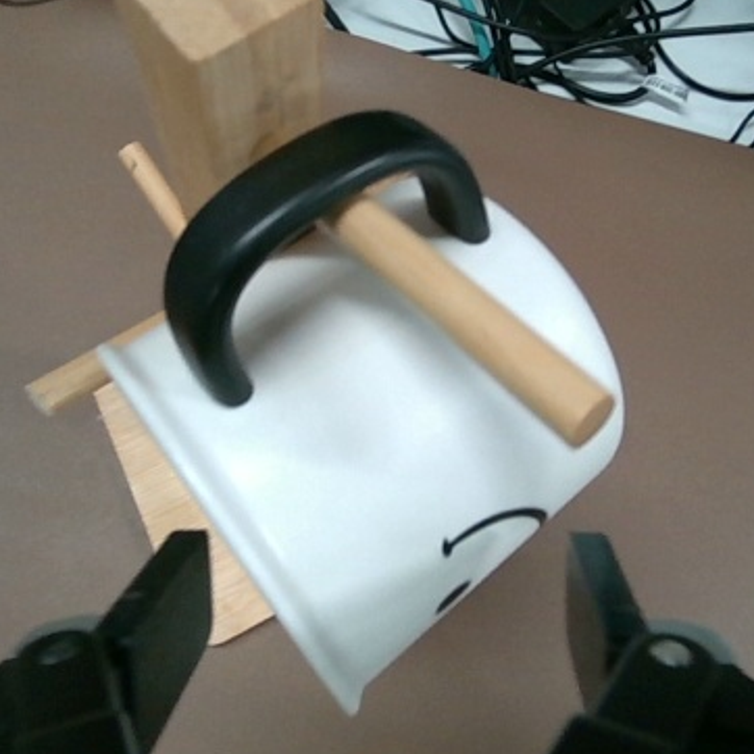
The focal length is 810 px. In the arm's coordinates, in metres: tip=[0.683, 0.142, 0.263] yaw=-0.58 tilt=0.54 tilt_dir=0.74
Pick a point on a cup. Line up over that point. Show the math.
Cup: at (392, 444)
Spot straight below the gripper: (387, 591)
Gap right in the image ~ -0.002 m
Gap up in the image ~ 0.023 m
Image right, in the arm's axes = (cos(yaw), sin(yaw)) = (cos(-0.58), sin(-0.58)) = (0.836, -0.548)
Image up, in the arm's axes = (-sin(yaw), cos(yaw)) = (0.548, 0.836)
Move = gap right * image right + gap up * image up = -0.002 * (0.836, -0.548) + 0.023 * (0.548, 0.836) = (0.011, 0.020) m
New position = tip + move = (0.683, 0.142) + (0.011, 0.020) = (0.694, 0.162) m
Distance to move = sqrt(0.011**2 + 0.020**2) = 0.023 m
Lined up before the move (within 0.02 m)? 0.023 >= 0.02, so no
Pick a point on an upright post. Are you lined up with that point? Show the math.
Upright post: at (213, 17)
Spot straight below the gripper: (387, 591)
Gap right in the image ~ -0.033 m
Gap up in the image ~ 0.076 m
Image right, in the arm's axes = (cos(yaw), sin(yaw)) = (cos(-0.58), sin(-0.58)) = (0.836, -0.548)
Image up, in the arm's axes = (-sin(yaw), cos(yaw)) = (0.548, 0.836)
Move = gap right * image right + gap up * image up = -0.033 * (0.836, -0.548) + 0.076 * (0.548, 0.836) = (0.014, 0.082) m
New position = tip + move = (0.683, 0.142) + (0.014, 0.082) = (0.697, 0.224) m
Distance to move = sqrt(0.014**2 + 0.082**2) = 0.083 m
Lined up (within 0.02 m)? 0.083 >= 0.02, so no
